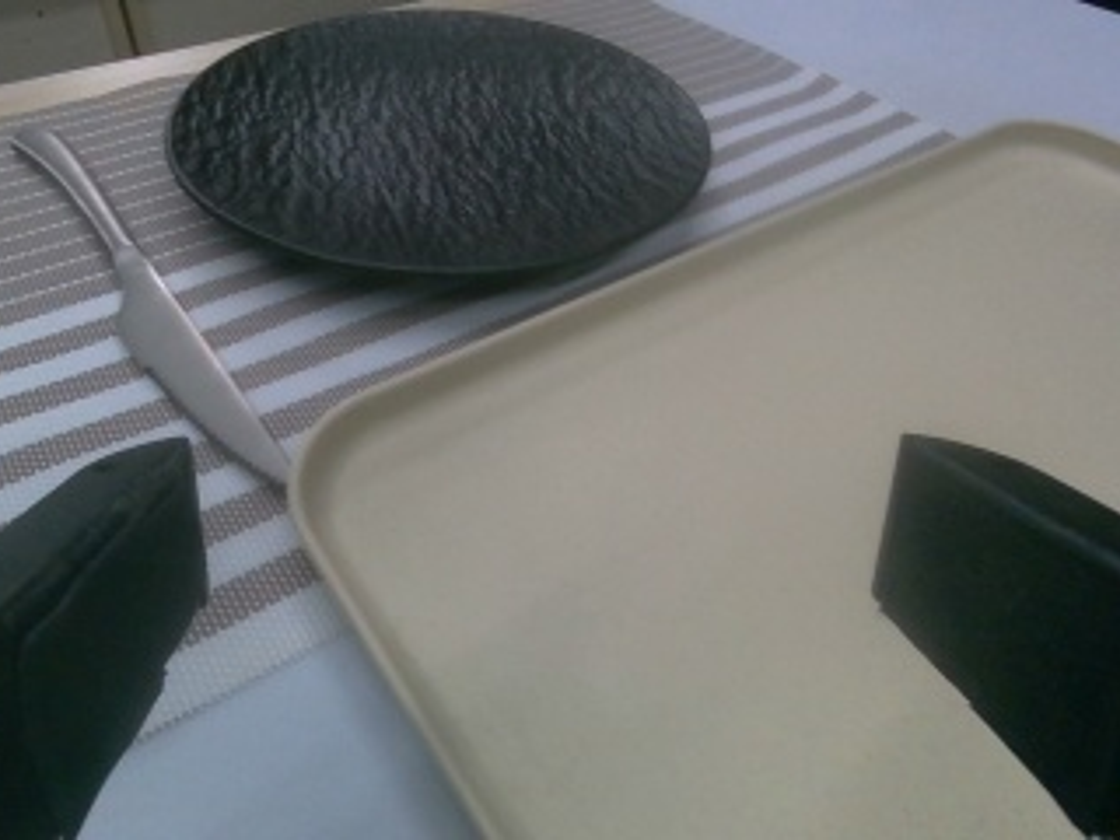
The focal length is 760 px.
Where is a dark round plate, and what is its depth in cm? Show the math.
Position in the image: (411, 141)
Edge pixels: (169, 141), (708, 141)
Size in the image = 708 − 169 = 539 px
Actual size ≈ 20.1 cm
Depth = focal length × actual size / size in the image = 760 × 20.1 / 539 = 28.3 cm
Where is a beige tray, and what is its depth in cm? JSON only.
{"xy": [593, 502], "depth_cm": 19.9}
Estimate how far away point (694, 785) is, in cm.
15.5
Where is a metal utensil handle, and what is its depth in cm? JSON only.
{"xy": [40, 145], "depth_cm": 30.3}
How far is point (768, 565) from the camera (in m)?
0.19
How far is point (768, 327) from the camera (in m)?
0.25
